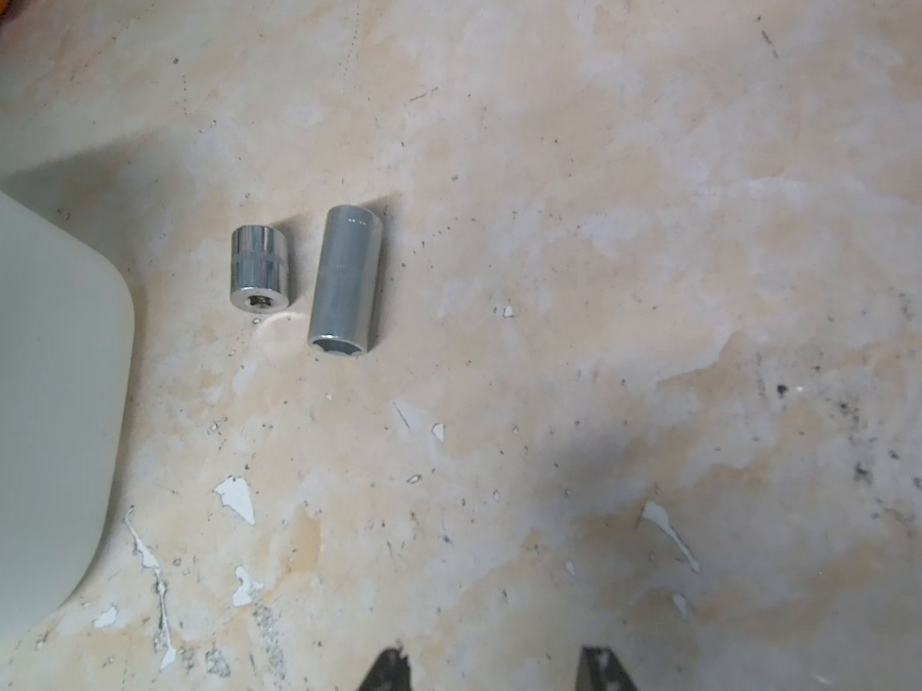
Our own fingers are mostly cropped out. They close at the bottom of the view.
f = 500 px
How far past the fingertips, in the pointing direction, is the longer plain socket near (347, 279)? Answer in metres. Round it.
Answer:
about 0.10 m
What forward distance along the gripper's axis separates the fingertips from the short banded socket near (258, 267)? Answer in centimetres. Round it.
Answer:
about 12 cm
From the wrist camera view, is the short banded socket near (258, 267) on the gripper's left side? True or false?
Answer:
true
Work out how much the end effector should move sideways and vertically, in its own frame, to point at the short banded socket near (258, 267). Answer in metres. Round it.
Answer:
left 0.08 m and up 0.04 m
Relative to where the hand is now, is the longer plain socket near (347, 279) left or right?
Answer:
left
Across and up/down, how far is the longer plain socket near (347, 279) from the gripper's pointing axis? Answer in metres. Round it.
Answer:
left 0.04 m and up 0.04 m
